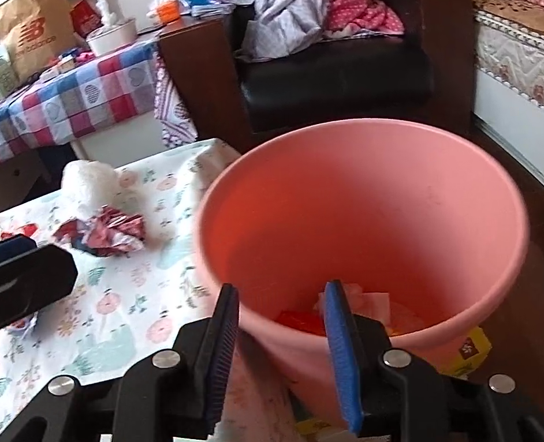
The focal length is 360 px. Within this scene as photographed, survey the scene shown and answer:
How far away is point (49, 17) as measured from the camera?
3.385 feet

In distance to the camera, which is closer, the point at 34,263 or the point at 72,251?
the point at 34,263

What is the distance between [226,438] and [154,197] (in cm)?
25.5

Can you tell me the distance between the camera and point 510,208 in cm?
19.5

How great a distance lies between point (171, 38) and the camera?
813mm

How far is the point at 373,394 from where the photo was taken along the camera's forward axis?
72mm

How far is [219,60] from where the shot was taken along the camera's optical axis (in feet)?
2.834

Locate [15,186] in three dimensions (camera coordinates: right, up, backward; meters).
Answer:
(-1.153, 0.136, -1.292)

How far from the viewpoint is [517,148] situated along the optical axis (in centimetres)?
85.9

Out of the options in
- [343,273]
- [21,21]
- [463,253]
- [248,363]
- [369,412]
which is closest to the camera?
[369,412]

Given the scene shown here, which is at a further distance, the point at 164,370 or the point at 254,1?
the point at 254,1

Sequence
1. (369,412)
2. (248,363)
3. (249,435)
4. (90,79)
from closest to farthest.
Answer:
(369,412)
(249,435)
(248,363)
(90,79)

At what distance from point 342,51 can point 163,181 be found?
799mm

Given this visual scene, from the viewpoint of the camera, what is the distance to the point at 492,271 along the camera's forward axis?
0.681ft

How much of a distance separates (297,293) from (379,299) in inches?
3.89

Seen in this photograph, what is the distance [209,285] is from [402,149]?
207mm

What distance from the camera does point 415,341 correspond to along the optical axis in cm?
14.3

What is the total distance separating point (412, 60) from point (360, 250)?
0.797m

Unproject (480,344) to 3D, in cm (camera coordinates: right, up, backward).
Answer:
(24.4, -14.9, -35.0)

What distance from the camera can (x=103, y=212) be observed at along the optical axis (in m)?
0.305

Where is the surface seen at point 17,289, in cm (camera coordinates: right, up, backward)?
(-8.0, -2.3, -9.0)

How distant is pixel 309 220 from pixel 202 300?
139mm

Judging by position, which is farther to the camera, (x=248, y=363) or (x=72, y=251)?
(x=72, y=251)
